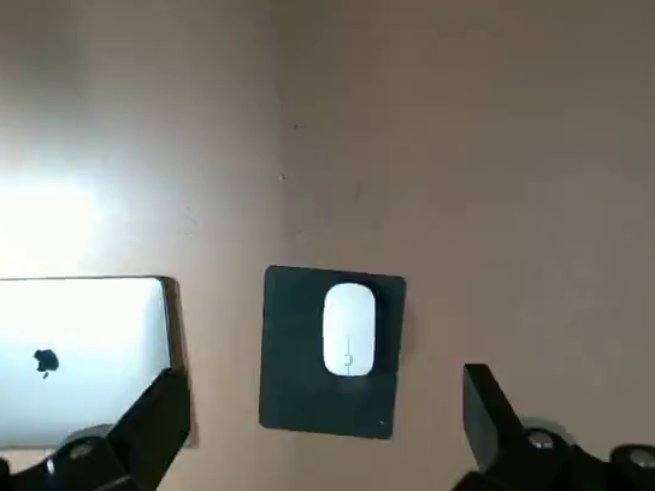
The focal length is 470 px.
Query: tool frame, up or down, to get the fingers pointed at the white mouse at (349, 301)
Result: down
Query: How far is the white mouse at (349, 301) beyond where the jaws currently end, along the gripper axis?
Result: 358 mm
